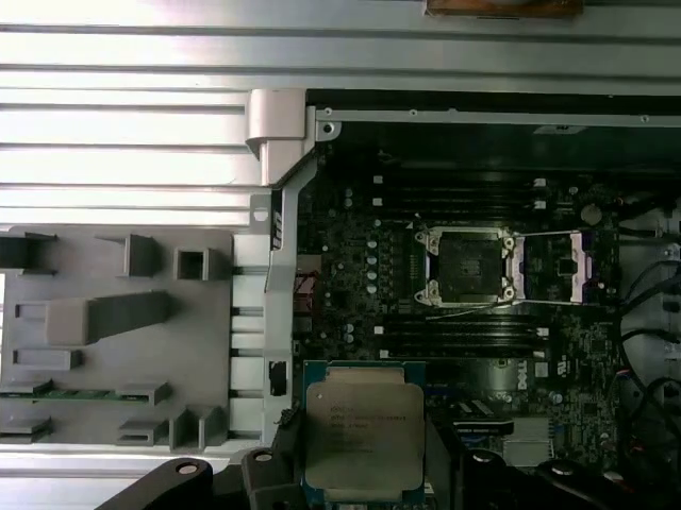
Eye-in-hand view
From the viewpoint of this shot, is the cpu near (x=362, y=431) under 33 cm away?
yep
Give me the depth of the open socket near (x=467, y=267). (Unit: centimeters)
Looks like 39.0 cm.
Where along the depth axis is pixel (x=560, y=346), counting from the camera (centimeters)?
Close to 39.1 cm.
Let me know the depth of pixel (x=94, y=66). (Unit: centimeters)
I'd say 41.7 cm.
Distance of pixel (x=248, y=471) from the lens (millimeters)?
102 mm from the camera.
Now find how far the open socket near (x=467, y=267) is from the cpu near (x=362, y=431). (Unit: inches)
About 10.6 in.
